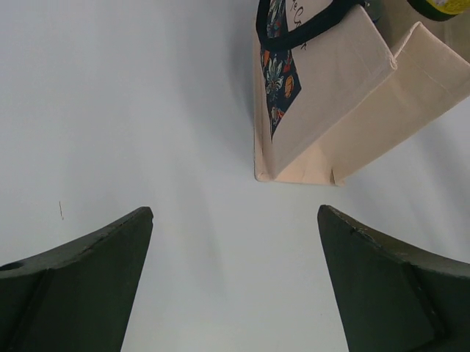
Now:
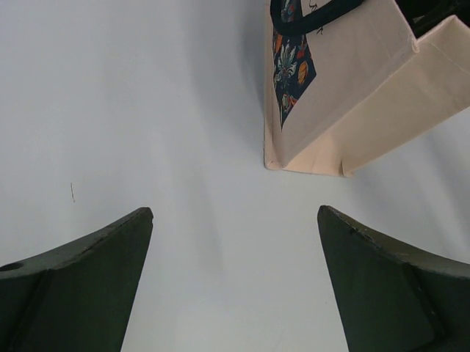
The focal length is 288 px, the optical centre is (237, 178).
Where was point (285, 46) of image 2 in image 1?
[272, 60]
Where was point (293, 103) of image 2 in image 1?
[281, 115]
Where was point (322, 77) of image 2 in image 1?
[307, 91]
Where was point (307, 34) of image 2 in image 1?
[292, 49]
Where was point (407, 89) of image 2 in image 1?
[390, 101]
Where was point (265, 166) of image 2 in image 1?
[256, 178]
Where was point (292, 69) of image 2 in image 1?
[279, 82]
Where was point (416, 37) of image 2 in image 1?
[393, 54]
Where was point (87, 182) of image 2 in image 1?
[78, 200]
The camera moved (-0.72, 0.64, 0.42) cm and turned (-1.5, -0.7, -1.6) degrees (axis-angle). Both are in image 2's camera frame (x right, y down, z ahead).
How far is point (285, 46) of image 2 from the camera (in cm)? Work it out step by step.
In image 1: (272, 60)
Lens distortion: small
Corrected for the turn = (272, 60) rotated by (1.5, 0.7, 1.6) degrees = (279, 52)
Disparity in x = 279 - 285 = -6 px, too small to triangulate
Depth ~ 39.4 cm
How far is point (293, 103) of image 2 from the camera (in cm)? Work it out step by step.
In image 1: (281, 115)
Lens distortion: small
Corrected for the turn = (281, 115) rotated by (1.5, 0.7, 1.6) degrees = (287, 108)
Disparity in x = 287 - 293 = -6 px, too small to triangulate
Depth ~ 36.7 cm
